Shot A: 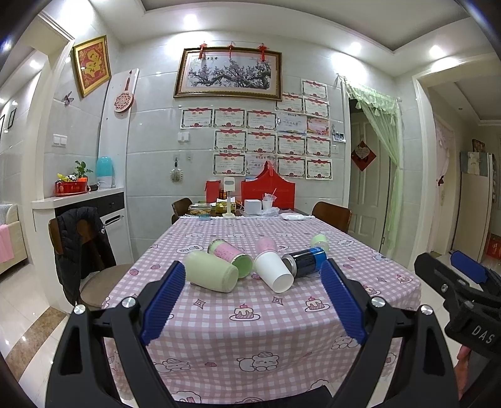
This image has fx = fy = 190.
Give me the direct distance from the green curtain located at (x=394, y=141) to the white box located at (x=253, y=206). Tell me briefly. Close to 195.5 centimeters.
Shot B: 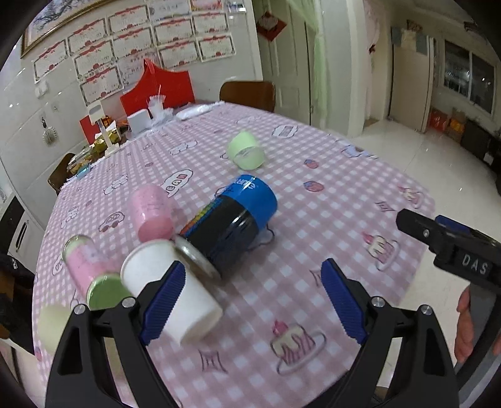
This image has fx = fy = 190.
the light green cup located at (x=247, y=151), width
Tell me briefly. It measures about 7.0 centimeters.
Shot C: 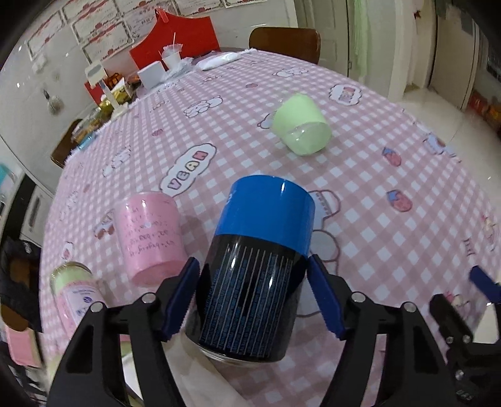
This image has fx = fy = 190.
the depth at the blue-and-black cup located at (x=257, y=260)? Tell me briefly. It's about 9.5 centimeters away.
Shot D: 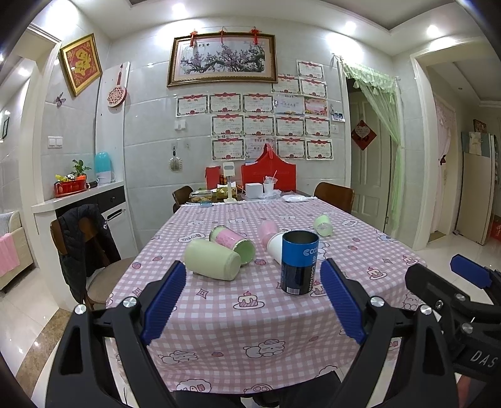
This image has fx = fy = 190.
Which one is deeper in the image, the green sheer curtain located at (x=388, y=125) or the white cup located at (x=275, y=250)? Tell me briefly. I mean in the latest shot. It's the green sheer curtain.
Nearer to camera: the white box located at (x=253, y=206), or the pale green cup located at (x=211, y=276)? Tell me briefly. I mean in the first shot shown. Looks like the pale green cup.
